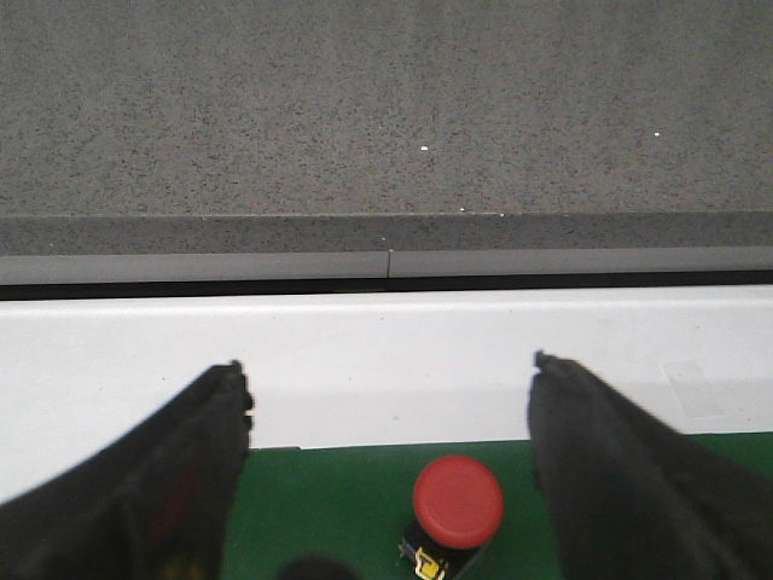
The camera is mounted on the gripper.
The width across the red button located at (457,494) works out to 4 cm.
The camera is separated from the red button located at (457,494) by 27 cm.
